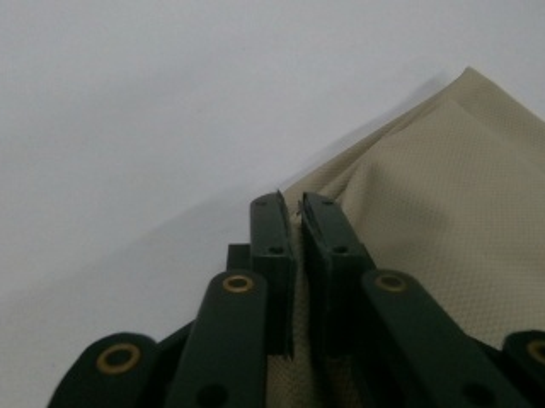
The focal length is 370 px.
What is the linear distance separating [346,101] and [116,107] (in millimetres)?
89

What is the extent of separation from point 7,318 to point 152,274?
39 mm

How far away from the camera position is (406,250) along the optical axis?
101 millimetres

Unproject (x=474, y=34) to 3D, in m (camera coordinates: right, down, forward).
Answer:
(0.100, -0.084, 0.187)

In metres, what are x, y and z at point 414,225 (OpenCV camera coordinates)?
(0.040, 0.006, 0.105)

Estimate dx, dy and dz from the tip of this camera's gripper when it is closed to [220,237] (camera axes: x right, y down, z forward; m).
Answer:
(-0.020, 0.003, 0.003)

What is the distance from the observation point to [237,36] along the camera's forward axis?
0.518 ft

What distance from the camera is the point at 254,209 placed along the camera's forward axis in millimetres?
96

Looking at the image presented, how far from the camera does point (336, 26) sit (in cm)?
17.2

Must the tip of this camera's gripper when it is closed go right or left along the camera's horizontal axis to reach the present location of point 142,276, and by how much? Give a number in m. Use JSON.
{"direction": "left", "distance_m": 0.042}

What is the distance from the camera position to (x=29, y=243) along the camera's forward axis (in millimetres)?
105

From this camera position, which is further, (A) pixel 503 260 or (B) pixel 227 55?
(B) pixel 227 55

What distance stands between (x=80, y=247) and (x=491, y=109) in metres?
0.165

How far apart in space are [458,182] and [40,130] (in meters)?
0.141

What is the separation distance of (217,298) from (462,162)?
4.09 inches

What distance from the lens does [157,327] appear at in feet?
0.332

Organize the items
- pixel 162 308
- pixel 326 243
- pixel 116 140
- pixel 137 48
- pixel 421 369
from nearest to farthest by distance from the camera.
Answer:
pixel 421 369 → pixel 326 243 → pixel 162 308 → pixel 116 140 → pixel 137 48

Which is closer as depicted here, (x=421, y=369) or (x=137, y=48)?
(x=421, y=369)

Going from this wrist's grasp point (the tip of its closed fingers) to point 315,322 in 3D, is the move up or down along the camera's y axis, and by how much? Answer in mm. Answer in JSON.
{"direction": "down", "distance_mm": 19}

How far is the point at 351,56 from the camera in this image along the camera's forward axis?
16.4 cm

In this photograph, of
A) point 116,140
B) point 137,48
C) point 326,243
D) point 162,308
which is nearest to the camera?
point 326,243

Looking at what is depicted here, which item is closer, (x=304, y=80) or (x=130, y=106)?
(x=130, y=106)

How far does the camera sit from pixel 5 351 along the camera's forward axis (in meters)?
0.092

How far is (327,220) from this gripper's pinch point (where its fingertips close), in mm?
27

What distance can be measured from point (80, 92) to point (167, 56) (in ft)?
0.120

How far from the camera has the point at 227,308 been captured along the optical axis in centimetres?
6.4

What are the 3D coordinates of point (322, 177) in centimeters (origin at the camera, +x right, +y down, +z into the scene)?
(1.6, -0.9, 12.2)
